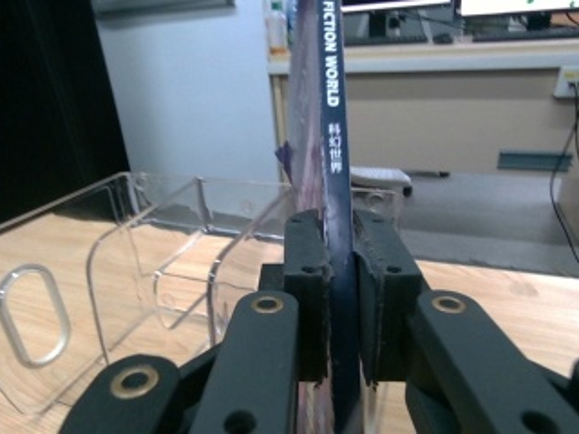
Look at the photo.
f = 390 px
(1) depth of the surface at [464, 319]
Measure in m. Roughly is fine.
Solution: 0.07 m
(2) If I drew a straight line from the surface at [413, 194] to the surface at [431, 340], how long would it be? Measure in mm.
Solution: 1993 mm
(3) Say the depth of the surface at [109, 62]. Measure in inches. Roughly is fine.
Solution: 64 in
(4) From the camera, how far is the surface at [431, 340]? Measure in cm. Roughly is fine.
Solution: 6 cm
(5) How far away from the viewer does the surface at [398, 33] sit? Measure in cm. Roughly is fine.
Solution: 167 cm
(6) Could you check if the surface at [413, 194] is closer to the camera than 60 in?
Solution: no
